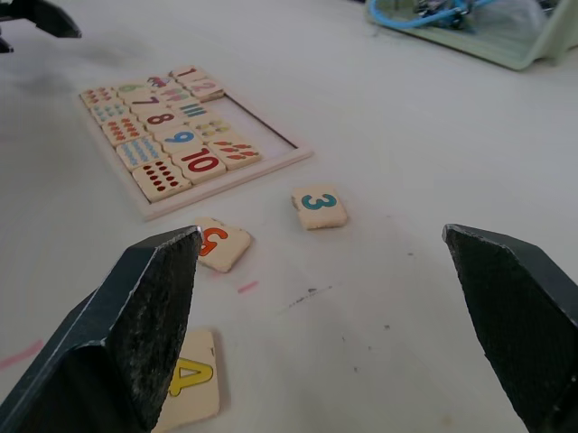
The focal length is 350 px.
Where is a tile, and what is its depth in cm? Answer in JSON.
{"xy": [318, 205], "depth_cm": 21.2}
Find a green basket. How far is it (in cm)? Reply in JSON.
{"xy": [517, 54], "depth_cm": 39.6}
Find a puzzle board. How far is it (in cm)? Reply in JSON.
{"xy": [181, 142], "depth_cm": 26.0}
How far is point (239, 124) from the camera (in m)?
0.286
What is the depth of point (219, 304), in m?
0.165
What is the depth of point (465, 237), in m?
0.090
